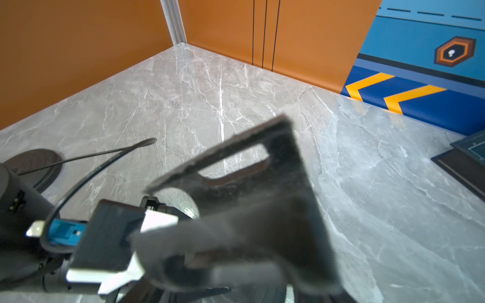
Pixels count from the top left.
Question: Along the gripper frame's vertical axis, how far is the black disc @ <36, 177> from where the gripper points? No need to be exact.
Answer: 82 millimetres down

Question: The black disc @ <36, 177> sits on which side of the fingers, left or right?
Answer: Left

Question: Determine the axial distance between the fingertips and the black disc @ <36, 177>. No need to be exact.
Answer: 170 millimetres

